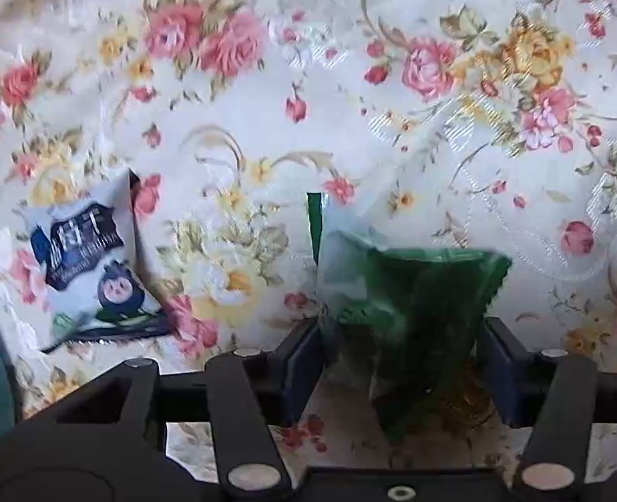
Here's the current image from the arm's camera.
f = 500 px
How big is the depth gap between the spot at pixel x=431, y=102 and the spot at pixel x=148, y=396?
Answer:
8.1 centimeters
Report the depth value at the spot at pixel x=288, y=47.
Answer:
17.3 centimeters
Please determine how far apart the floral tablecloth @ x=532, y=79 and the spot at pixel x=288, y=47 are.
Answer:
9.4 centimeters
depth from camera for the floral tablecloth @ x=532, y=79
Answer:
16.7 centimeters
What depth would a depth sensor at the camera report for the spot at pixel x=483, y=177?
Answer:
16.6 centimeters
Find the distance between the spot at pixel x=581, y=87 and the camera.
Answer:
16.2 centimeters
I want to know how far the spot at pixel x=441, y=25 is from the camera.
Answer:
17.0 centimeters
